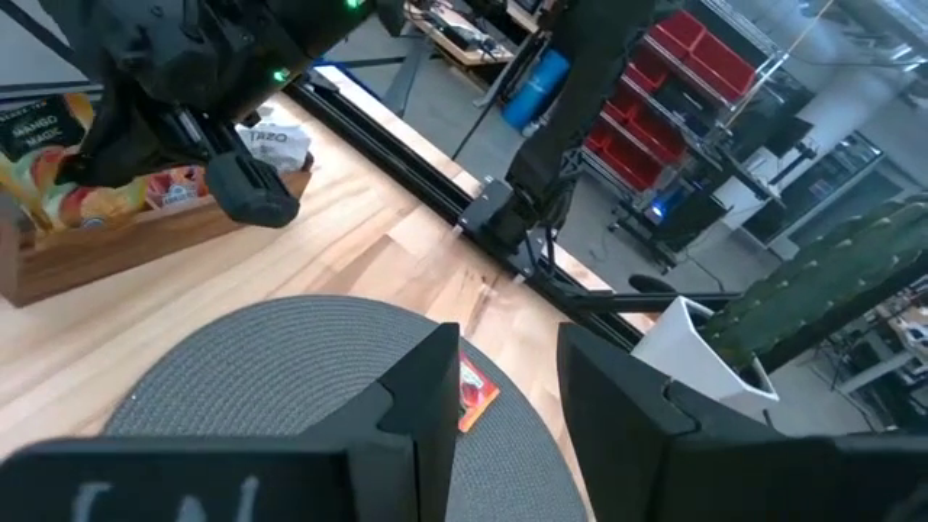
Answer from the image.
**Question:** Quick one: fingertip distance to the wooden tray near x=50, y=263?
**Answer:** 309 mm

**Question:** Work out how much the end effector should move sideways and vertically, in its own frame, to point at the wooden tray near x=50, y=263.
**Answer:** 260 mm left, 38 mm down

